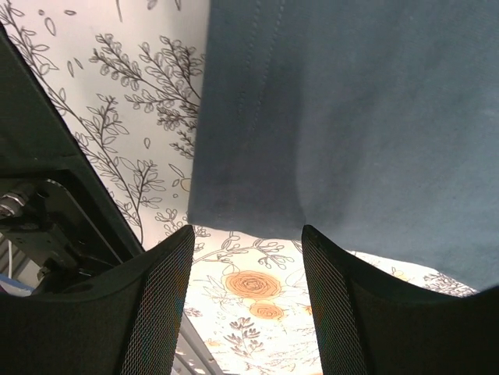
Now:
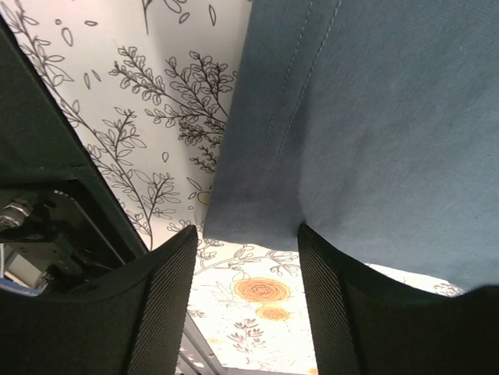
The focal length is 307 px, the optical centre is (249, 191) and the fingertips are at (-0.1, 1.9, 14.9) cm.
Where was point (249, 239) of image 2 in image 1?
[233, 226]
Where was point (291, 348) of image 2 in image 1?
[290, 351]
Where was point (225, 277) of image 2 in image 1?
[216, 271]
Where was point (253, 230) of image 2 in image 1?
[236, 215]
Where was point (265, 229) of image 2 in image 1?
[248, 215]
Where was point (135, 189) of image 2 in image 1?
[122, 177]
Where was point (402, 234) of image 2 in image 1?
[384, 218]
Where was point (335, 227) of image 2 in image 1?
[316, 212]
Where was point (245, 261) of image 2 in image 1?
[233, 252]
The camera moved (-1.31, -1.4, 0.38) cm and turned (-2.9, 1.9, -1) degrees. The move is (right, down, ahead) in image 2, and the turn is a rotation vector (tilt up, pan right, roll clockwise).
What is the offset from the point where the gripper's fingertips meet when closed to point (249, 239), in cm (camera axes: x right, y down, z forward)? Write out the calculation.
In image 1: (233, 226)
Lens distortion: small
Without the rotation = (233, 226) rotated by (2.9, -1.9, 1) degrees = (222, 210)
Disparity in y = 210 - 239 = -29 px
Pixels from centre = 210 - 191 = 19 px
Depth = (focal length * move down - pixels from centre * move ahead) / disparity = (307 * (-1.4) - 19 * 0.38) / (-29) = (-429.8 - 7.22) / (-29) = -437.02 / (-29) = 15.1 cm
Right of the camera = (x - centre x) * depth / focal length = (249 - 249) * 15.1 / 307 = 0.0 cm
Down from the camera = (y - centre y) * depth / focal length = (239 - 191) * 15.1 / 307 = 2.4 cm
From the fingertips = (right, down, depth) - fingertips = (0.0, 2.4, 15.1) - (-0.1, 1.9, 14.9) = (0.1, 0.5, 0.2) cm
Between the fingers? yes
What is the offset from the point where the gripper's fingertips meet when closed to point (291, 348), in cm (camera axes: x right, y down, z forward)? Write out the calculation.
In image 1: (290, 351)
Lens distortion: small
Without the rotation = (290, 351) rotated by (2.9, -1.9, 1) degrees = (276, 332)
Disparity in y = 332 - 348 = -16 px
Pixels from centre = 332 - 191 = 141 px
Depth = (focal length * move down - pixels from centre * move ahead) / disparity = (307 * (-1.4) - 141 * 0.38) / (-16) = (-429.8 - 53.58) / (-16) = -483.38 / (-16) = 30.2 cm
Right of the camera: about 4.2 cm
Down from the camera: about 15.6 cm
From the fingertips = (right, down, depth) - fingertips = (4.2, 15.6, 30.2) - (-0.1, 1.9, 14.9) = (4.3, 13.7, 15.3) cm
Between the fingers? no
